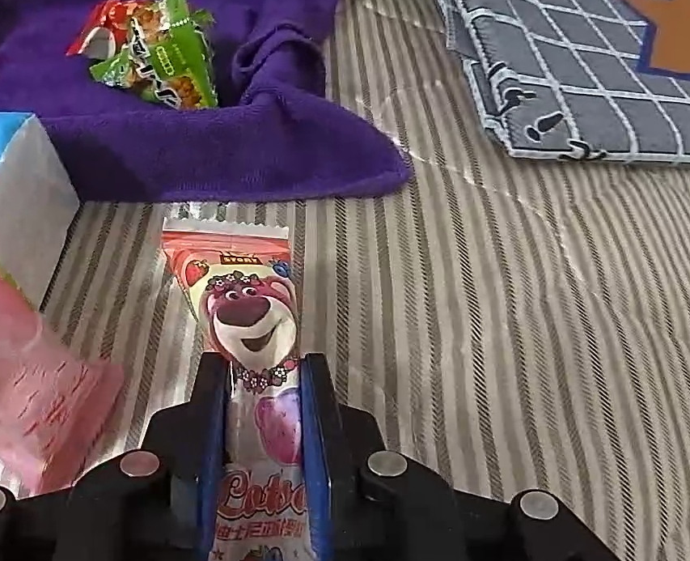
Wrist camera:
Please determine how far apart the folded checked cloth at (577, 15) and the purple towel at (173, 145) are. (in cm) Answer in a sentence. My estimate is 27.3 cm.
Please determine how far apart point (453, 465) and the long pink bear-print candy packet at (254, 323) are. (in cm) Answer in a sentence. My estimate is 7.7 cm.
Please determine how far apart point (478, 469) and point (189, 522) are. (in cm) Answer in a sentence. My estimate is 10.1 cm.
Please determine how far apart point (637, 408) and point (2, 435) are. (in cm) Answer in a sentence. My estimate is 20.7 cm.
